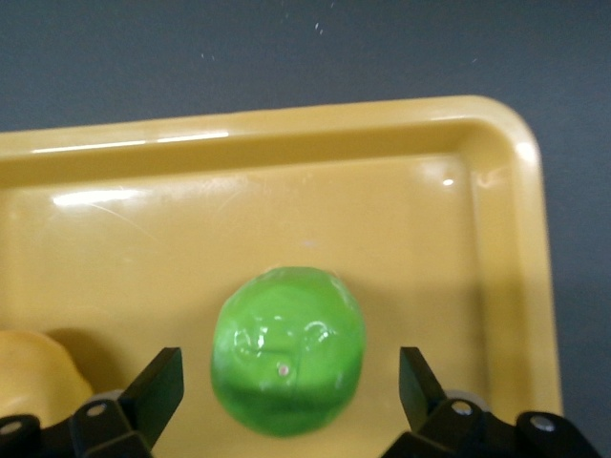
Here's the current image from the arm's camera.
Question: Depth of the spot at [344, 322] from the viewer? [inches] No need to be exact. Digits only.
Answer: 6

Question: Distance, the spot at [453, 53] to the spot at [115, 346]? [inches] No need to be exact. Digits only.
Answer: 11

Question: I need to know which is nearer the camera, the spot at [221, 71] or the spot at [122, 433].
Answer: spot at [122, 433]

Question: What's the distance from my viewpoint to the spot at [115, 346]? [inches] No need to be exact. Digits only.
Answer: 9

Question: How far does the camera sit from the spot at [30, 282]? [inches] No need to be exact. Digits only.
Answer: 9

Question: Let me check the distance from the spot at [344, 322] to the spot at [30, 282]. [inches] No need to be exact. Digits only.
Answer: 8

